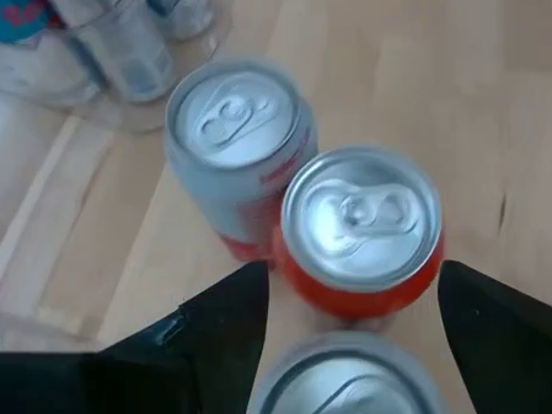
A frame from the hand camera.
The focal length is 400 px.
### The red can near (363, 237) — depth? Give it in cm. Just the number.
12.9

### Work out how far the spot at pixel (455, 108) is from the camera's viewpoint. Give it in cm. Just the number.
28.7

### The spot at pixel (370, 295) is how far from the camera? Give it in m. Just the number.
0.128

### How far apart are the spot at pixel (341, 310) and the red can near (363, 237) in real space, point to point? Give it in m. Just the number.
0.027

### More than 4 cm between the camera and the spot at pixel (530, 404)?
Yes.

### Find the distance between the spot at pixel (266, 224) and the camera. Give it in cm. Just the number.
17.7

